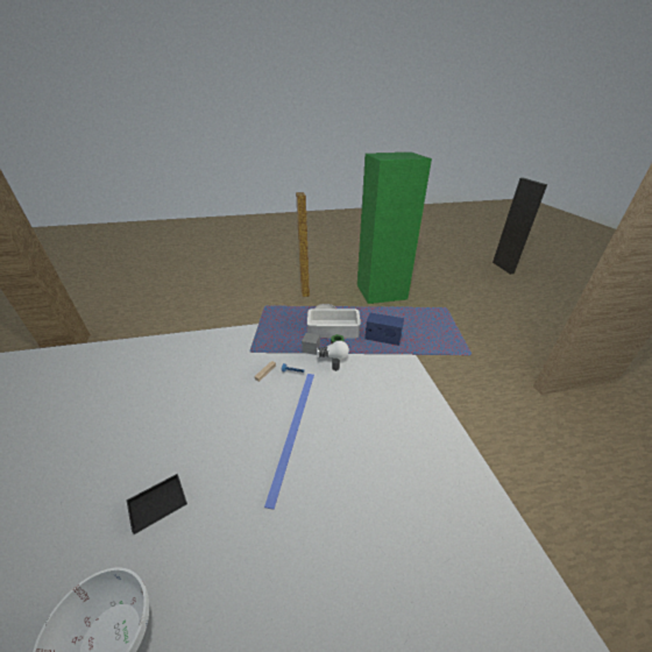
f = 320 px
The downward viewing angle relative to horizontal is 36°.
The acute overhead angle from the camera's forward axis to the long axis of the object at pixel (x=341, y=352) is 79°.
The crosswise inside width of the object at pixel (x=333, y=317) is 7 cm.
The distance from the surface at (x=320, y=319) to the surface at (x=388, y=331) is 20 cm.
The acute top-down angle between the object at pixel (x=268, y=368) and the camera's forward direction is 31°.
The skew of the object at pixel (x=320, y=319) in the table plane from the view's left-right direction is 0°.
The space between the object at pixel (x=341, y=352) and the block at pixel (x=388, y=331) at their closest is 8 cm.
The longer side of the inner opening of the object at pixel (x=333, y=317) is 12 cm.
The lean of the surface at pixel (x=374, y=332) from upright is 0°.
